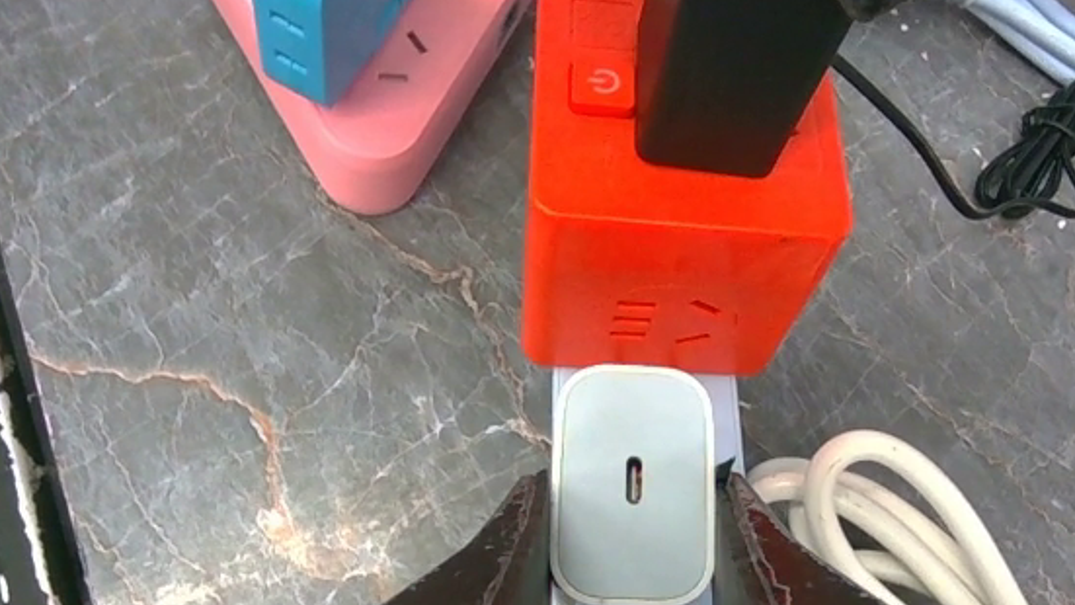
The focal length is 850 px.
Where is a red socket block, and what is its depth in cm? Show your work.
Pixel: (676, 256)
Edges: (530, 171), (848, 187)
Size in pixels = √((848 - 530)² + (187 - 171)²) = 318 px
Actual size ≈ 5.8 cm
Depth = focal length × actual size / size in pixels = 850 × 5.8 / 318 = 15.5 cm
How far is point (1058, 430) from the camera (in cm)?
25.0
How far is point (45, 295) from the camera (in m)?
0.22
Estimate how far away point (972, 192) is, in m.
0.28
